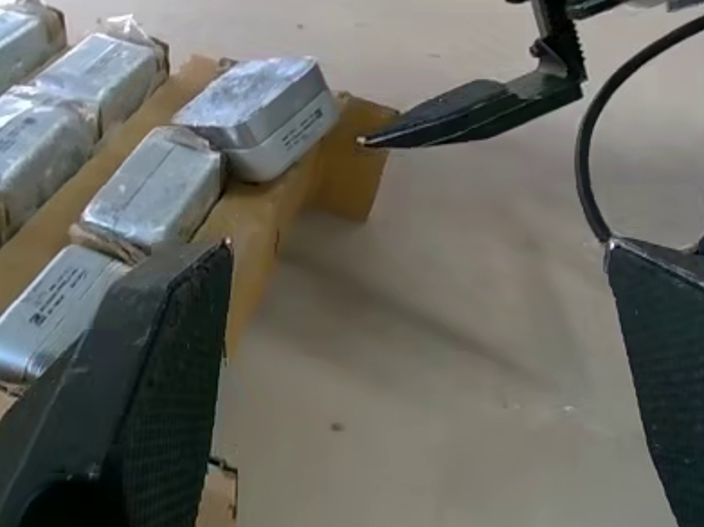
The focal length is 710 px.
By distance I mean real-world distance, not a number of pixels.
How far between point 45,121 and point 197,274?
0.488 ft

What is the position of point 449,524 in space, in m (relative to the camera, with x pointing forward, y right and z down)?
(0.189, 0.025, 0.068)

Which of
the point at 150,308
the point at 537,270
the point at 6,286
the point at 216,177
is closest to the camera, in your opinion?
the point at 150,308

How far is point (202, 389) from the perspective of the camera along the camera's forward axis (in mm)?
87

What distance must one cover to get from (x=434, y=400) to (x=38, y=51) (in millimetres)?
188

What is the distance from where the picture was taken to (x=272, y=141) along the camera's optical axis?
0.221 m

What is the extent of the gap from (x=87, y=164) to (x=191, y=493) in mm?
158

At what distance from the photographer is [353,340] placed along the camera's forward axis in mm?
230

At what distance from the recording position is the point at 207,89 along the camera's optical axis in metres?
0.235

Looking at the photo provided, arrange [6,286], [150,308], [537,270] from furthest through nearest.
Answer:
[537,270]
[6,286]
[150,308]

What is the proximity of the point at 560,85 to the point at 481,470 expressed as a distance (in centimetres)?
12.0

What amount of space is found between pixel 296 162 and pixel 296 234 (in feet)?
0.107

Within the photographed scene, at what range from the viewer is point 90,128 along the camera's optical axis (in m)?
0.220

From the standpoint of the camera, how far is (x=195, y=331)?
83mm

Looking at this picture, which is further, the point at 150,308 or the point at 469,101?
the point at 469,101

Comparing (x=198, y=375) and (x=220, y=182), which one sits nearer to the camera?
(x=198, y=375)

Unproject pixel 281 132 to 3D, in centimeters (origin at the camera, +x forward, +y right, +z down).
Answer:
(22.4, -2.2, -4.2)

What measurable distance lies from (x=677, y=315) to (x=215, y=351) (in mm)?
57

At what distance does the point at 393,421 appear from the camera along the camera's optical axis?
0.689 ft

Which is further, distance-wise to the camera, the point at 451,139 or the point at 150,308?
the point at 451,139

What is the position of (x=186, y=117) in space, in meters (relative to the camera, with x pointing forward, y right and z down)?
(0.223, -0.052, -0.046)

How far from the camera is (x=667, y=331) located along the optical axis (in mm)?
84

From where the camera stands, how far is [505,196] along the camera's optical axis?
29.7 cm
